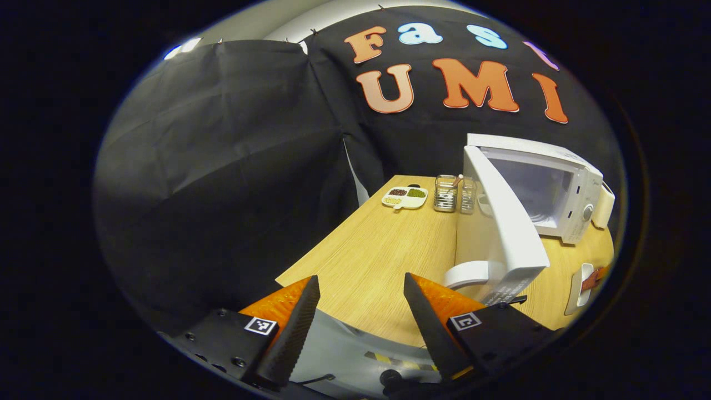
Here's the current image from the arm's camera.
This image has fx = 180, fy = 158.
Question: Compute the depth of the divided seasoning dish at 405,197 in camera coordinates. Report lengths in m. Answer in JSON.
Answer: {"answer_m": 0.619}

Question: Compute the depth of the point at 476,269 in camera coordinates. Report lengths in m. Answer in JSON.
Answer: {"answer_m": 0.120}

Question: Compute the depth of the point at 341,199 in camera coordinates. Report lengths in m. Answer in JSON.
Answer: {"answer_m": 1.114}

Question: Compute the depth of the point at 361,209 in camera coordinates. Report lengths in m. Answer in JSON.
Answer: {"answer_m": 0.625}

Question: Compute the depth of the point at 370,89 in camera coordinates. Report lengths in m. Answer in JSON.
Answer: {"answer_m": 0.747}

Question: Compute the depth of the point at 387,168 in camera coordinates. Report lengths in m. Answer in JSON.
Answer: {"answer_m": 1.059}

